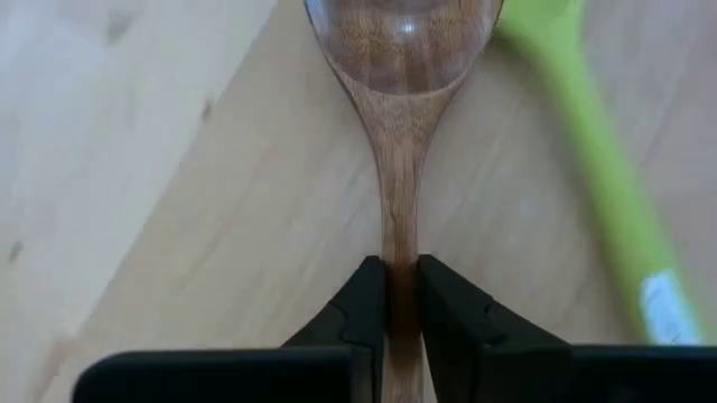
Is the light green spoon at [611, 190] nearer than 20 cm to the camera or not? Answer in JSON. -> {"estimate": true}
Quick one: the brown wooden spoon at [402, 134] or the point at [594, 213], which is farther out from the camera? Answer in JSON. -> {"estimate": "point at [594, 213]"}
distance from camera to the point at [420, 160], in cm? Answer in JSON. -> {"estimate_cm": 9.9}
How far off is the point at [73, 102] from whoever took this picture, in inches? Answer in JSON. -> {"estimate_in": 5.3}
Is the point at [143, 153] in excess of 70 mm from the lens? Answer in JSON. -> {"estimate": true}
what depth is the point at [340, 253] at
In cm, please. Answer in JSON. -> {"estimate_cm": 12.3}
